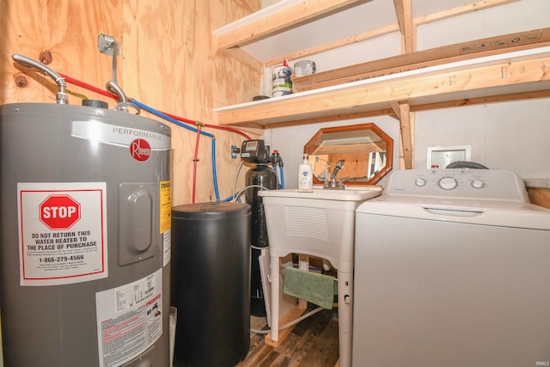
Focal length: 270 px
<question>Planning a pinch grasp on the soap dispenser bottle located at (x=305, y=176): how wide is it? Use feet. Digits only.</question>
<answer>0.2</answer>
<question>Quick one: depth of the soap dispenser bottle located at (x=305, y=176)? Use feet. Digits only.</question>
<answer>4.4</answer>
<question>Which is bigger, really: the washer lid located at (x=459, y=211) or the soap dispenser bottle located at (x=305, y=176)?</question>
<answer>washer lid</answer>
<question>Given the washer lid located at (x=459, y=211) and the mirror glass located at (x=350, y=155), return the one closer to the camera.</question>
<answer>washer lid</answer>
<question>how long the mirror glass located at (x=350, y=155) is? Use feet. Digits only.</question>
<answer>1.7</answer>
